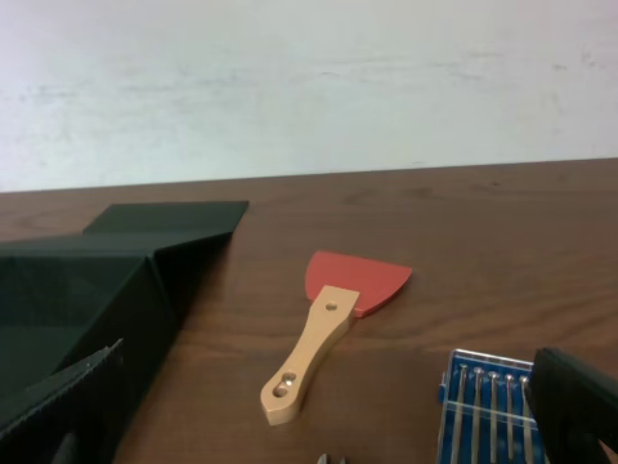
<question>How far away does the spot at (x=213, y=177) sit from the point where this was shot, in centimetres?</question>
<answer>It's about 63.6 centimetres away.</answer>
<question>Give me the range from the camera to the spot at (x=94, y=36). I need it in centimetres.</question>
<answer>Looks like 54.6 centimetres.</answer>
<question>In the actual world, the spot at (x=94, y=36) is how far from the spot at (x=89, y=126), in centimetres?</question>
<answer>About 12.6 centimetres, straight-line.</answer>
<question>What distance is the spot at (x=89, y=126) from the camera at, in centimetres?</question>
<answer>Looks like 61.0 centimetres.</answer>
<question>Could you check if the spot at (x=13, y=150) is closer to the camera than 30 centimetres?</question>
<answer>no</answer>
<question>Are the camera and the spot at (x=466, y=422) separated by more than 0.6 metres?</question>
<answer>no</answer>
